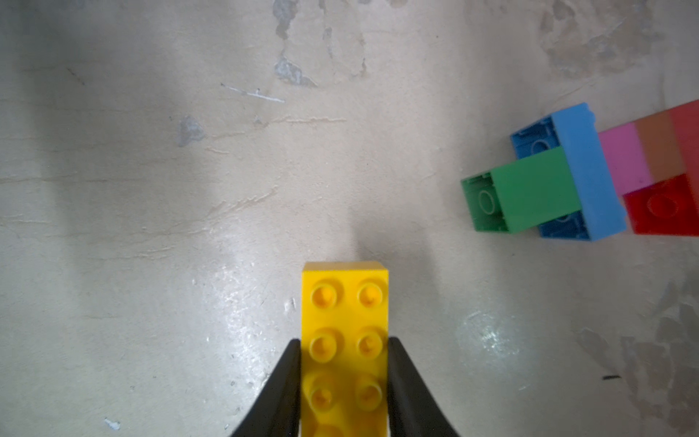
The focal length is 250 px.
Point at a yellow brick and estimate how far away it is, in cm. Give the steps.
Pixel: (343, 288)
Opposite edges: (301, 349), (385, 349)
Apparent span = 385 − 301 = 84 px
Real span ≈ 3.0 cm
Distance from the camera = focal length × real span ÷ apparent span = 250 × 3.0 ÷ 84 = 8.9 cm
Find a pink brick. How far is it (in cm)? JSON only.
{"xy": [622, 148], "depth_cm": 12.5}
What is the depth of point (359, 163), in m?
0.153
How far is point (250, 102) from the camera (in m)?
0.152
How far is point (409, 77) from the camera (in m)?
0.155
